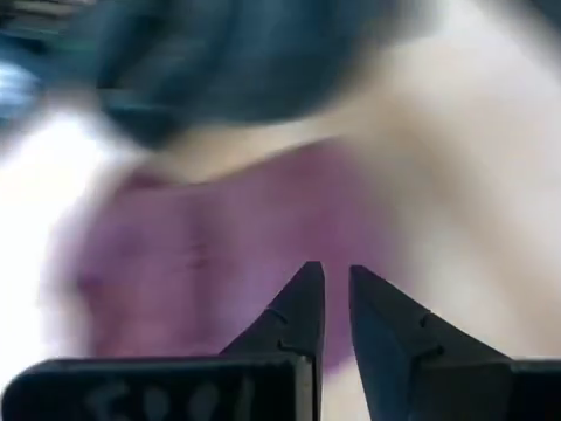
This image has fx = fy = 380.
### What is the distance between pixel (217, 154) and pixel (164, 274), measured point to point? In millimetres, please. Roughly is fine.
Estimated: 94 millimeters.

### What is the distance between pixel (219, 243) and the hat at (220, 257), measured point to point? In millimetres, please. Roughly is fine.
Estimated: 10 millimeters.

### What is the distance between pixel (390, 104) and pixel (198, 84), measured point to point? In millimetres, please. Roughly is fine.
Estimated: 139 millimeters.

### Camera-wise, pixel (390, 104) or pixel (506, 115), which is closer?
I'd say pixel (506, 115).

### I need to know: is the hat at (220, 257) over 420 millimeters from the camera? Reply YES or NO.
NO

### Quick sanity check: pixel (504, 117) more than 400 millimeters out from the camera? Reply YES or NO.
NO

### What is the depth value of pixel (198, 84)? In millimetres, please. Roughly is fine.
278 millimeters or so.

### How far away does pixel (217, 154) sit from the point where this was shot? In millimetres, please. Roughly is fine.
287 millimeters from the camera.

